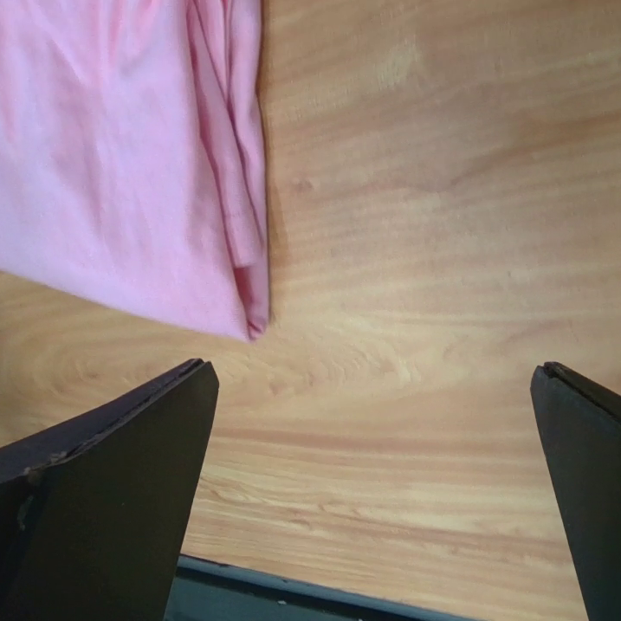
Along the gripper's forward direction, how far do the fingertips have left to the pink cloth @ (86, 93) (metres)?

0.142 m forward.

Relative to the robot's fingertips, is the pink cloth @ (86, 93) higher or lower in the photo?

In the photo, the pink cloth @ (86, 93) appears higher than the robot's fingertips.

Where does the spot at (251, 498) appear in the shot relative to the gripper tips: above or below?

The spot at (251, 498) appears below the gripper tips in the shot.

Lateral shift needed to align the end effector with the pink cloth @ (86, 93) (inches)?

Probably 4.9 in to the left.

